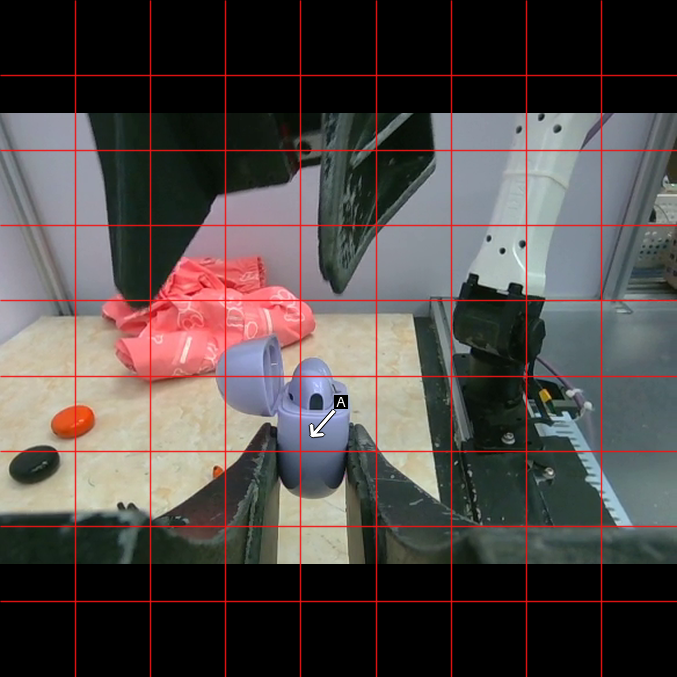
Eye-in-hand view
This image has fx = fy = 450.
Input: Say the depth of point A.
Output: 4.6 inches.
